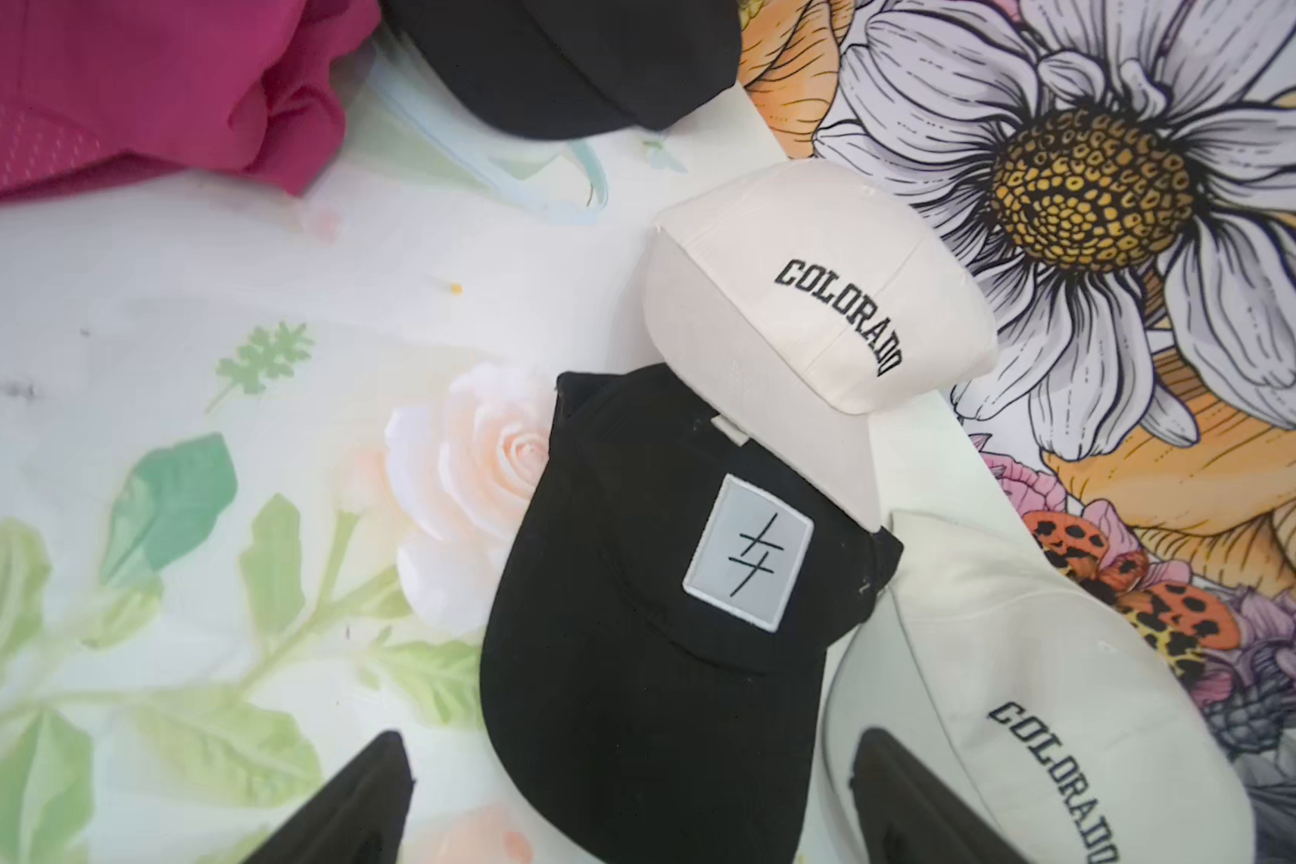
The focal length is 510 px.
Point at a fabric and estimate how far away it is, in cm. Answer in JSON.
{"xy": [844, 312], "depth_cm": 26.7}
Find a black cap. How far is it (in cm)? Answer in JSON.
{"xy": [687, 580], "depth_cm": 21.3}
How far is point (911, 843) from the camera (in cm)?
7.5
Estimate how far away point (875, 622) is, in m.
0.288
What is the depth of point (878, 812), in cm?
8.4
